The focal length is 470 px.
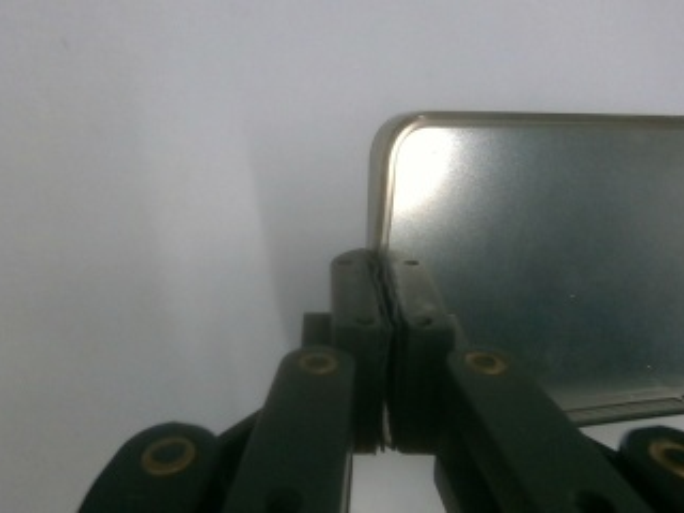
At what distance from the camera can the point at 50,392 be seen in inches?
5.08

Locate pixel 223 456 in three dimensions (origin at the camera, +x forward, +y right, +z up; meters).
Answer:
(0.059, -0.015, -0.026)

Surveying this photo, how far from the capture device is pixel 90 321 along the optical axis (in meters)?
0.135

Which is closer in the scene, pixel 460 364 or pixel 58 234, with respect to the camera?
pixel 460 364

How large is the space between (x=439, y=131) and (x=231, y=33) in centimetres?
8.5

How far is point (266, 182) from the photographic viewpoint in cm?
15.3

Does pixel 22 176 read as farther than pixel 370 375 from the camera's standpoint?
Yes

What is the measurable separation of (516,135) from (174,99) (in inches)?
4.23

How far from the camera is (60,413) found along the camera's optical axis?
0.129m

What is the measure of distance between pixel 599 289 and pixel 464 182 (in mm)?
68

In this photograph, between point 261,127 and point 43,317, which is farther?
point 261,127

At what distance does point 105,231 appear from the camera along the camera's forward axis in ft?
0.458

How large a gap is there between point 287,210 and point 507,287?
0.245 ft

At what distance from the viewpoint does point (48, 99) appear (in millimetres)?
142

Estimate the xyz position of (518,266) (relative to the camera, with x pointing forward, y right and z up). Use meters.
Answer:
(0.146, 0.055, -0.003)

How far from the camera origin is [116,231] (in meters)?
0.140

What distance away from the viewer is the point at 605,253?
15.8cm

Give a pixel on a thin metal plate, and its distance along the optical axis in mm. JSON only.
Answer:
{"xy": [571, 257], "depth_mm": 152}
